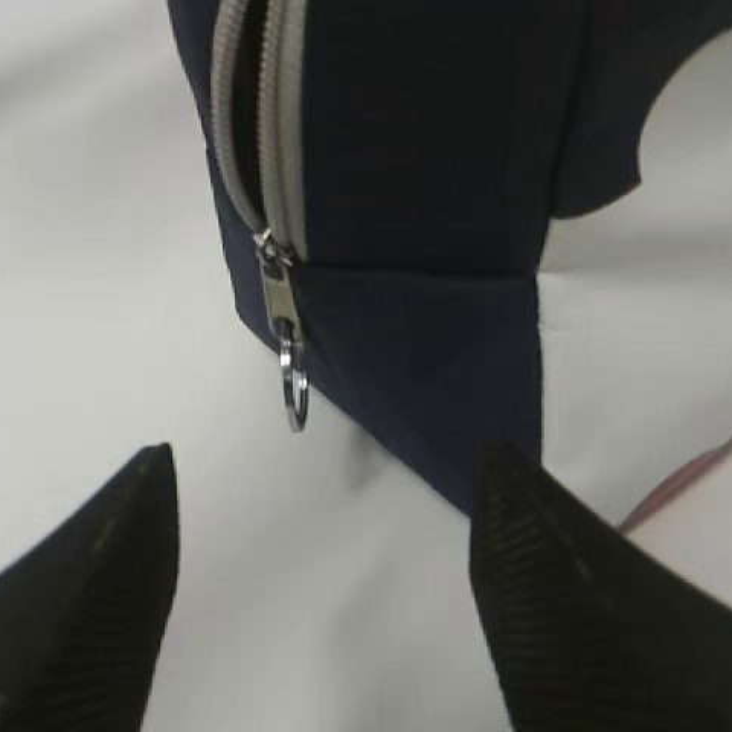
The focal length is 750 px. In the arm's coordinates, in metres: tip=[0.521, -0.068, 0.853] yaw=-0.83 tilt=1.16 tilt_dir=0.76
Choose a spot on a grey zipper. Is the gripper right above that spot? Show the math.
Grey zipper: at (276, 227)
Where the gripper would land: (336, 690)
Error right in the image ~ -0.008 m
Error up in the image ~ 0.060 m
Image right, in the arm's axes = (cos(yaw), sin(yaw)) = (cos(-0.83), sin(-0.83)) = (0.675, -0.738)
Image up, in the arm's axes = (-sin(yaw), cos(yaw)) = (0.738, 0.675)
Move = error right * image right + error up * image up = -0.008 * (0.675, -0.738) + 0.060 * (0.738, 0.675) = (0.039, 0.046) m
Goal = tip + move = (0.521, -0.068) + (0.039, 0.046) = (0.560, -0.022) m
Length of the move = sqrt(0.039**2 + 0.046**2) = 0.060 m
Lined up (within 0.02 m)? 0.060 >= 0.02, so no
